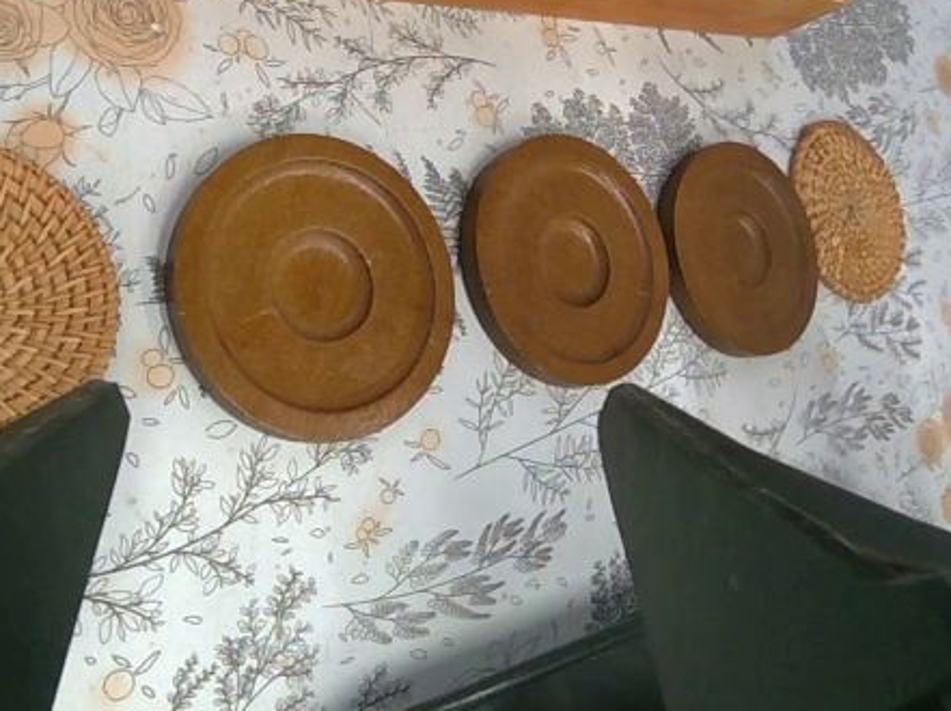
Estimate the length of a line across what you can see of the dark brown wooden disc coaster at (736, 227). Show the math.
True size ≈ 10.5 cm
Opposite edges: (722, 145), (758, 353)
Size in the image = √((758 − 722)² + (353 − 145)²) = 211 px
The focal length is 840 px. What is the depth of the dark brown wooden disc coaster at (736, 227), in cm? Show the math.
Distance from the camera = focal length × true size ÷ size in the image = 840 × 10.5 ÷ 211 = 41.8 cm
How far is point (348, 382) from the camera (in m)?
0.294
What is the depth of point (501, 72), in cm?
36.5
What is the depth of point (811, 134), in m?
0.472
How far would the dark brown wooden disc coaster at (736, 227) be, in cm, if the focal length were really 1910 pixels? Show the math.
Distance from the camera = focal length × true size ÷ size in the image = 1910 × 10.5 ÷ 211 = 95.0 cm
